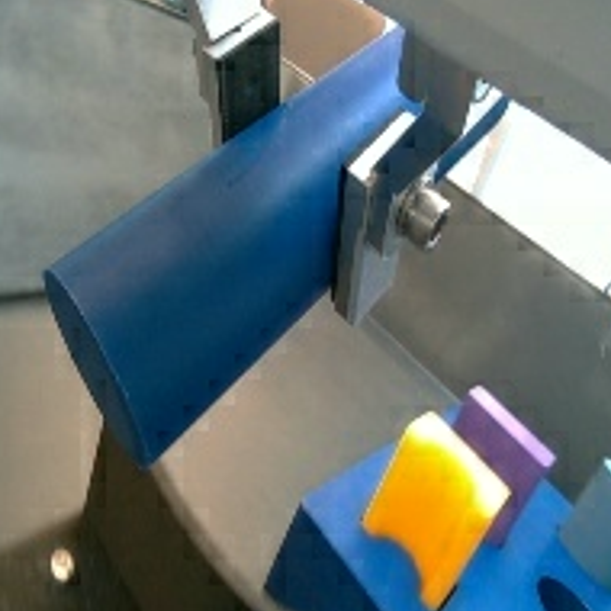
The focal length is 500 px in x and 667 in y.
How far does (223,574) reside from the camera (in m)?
0.191

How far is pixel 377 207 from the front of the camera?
116 mm

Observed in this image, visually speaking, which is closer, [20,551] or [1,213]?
[20,551]

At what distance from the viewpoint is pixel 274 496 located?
32.5 cm

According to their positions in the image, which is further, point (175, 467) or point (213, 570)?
point (175, 467)

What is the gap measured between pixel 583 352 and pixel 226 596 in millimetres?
448

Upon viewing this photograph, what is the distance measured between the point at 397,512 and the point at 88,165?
1.017 feet

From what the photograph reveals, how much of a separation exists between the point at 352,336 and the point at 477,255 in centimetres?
15.4

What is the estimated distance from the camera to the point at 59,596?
0.208 m

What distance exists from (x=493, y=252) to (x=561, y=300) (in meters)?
0.076

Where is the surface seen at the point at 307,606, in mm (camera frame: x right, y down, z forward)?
(1, 116, 254)

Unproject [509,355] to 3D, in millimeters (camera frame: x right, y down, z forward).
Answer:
(216, 40, 541)

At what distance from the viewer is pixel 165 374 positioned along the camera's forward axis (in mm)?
98

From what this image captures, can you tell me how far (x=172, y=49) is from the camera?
0.498 m

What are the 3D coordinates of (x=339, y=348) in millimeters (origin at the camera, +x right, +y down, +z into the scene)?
(34, 34, 517)

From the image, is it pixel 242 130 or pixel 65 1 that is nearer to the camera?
pixel 242 130

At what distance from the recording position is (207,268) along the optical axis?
103 mm

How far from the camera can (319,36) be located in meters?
1.706

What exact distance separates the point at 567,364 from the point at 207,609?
0.443 metres

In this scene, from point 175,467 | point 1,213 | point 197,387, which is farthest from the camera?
point 1,213

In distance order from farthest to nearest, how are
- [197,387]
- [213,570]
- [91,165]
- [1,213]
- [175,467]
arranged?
[91,165] → [1,213] → [175,467] → [213,570] → [197,387]

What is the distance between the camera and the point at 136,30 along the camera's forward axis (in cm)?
46.5

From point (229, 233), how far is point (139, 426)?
0.115 feet
